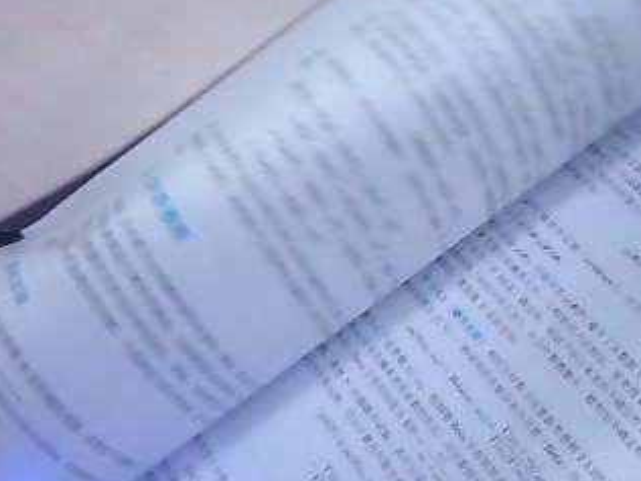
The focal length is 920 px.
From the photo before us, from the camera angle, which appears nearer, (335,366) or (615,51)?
(615,51)

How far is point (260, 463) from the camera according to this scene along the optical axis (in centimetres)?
30.5

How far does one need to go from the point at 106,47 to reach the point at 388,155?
21.8cm

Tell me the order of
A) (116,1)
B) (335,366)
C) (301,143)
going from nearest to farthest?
1. (301,143)
2. (335,366)
3. (116,1)

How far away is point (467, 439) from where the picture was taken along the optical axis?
0.920 feet

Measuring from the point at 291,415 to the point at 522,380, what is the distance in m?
0.077

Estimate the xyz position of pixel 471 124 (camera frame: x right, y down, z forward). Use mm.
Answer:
(46, -36, 280)

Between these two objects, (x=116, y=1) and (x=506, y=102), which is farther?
(x=116, y=1)

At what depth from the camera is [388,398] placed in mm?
297

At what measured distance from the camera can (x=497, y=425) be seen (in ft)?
0.914

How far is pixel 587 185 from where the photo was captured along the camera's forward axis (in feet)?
0.999

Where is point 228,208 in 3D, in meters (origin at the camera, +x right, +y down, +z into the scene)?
(-0.027, -0.010, 0.278)

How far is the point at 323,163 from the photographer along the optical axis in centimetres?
27.7

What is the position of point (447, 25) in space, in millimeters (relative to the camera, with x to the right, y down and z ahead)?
(38, -66, 278)

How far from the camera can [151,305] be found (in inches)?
10.99

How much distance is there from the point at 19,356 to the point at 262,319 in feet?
0.221

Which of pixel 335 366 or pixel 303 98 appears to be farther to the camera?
pixel 335 366

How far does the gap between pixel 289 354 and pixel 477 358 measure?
6.0 cm

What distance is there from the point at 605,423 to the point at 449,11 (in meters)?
0.133

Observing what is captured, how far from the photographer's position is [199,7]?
440mm

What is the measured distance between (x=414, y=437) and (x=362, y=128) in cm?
9.7

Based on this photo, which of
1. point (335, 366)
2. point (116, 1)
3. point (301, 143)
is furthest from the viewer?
point (116, 1)

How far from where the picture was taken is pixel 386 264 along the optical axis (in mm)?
296
